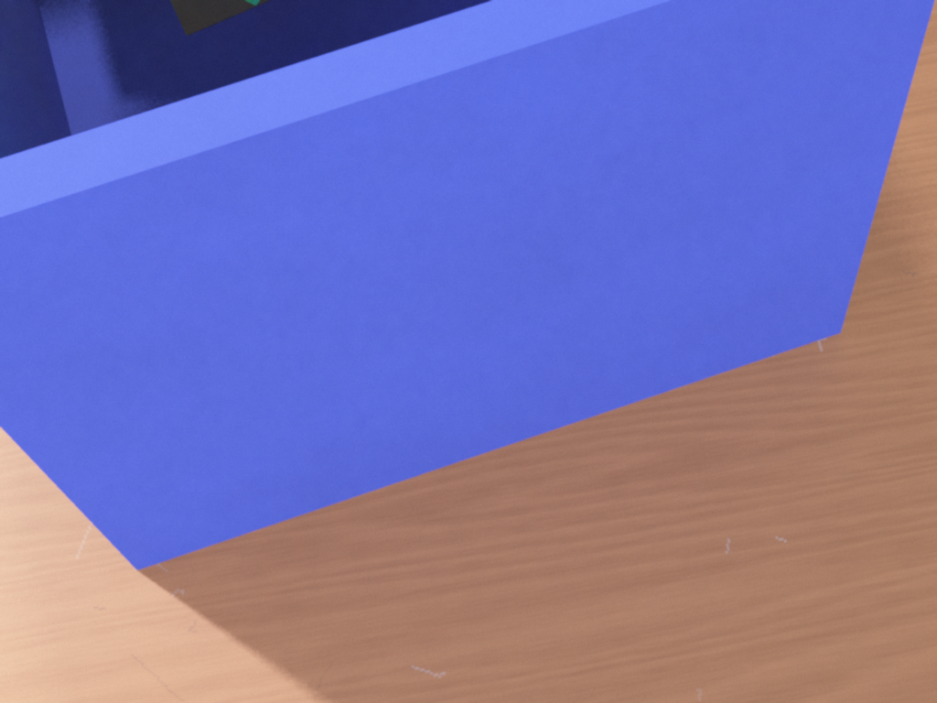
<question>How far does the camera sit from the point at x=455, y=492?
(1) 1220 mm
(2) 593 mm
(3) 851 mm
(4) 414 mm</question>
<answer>(4)</answer>
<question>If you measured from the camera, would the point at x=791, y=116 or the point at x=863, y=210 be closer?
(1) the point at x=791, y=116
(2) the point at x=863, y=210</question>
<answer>(1)</answer>
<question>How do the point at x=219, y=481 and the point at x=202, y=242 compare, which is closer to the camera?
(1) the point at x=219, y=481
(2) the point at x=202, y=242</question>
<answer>(2)</answer>
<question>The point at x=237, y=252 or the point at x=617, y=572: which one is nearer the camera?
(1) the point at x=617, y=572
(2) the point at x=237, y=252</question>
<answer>(2)</answer>
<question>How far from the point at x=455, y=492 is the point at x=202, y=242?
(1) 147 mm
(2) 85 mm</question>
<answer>(1)</answer>
